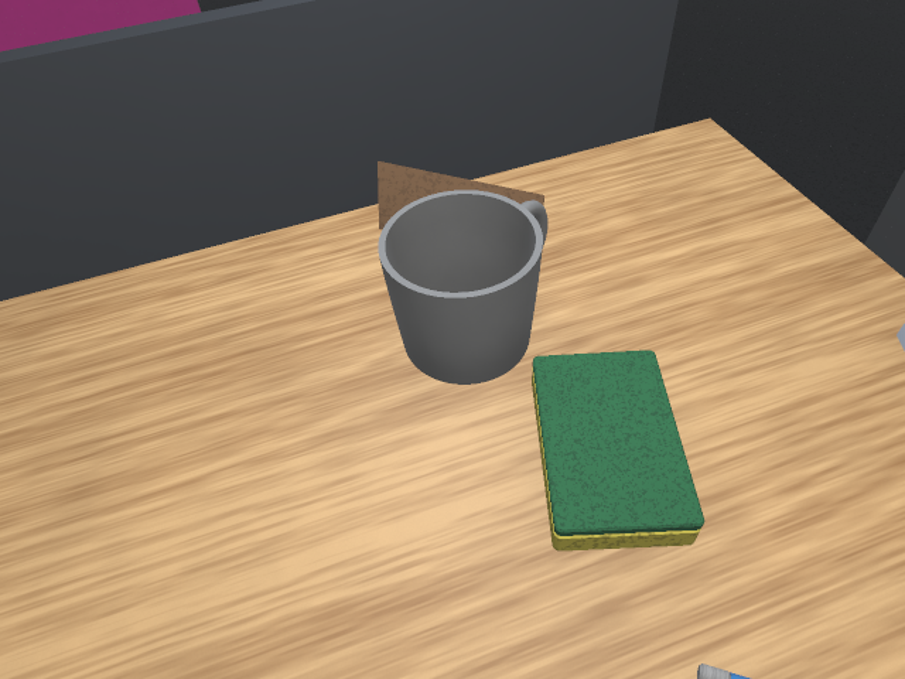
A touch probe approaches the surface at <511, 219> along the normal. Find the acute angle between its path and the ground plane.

Around 2 deg

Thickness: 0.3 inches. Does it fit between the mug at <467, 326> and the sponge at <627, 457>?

Yes

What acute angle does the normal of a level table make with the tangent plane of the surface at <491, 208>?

Around 2 deg

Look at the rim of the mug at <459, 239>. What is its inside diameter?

Around 3.3 inches

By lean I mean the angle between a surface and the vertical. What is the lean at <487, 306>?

Around 2 deg

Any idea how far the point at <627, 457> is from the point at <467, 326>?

Around 4.2 inches

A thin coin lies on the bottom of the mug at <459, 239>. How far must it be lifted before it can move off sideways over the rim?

Around 3.0 inches

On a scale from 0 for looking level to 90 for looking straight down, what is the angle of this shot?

Around 49 deg

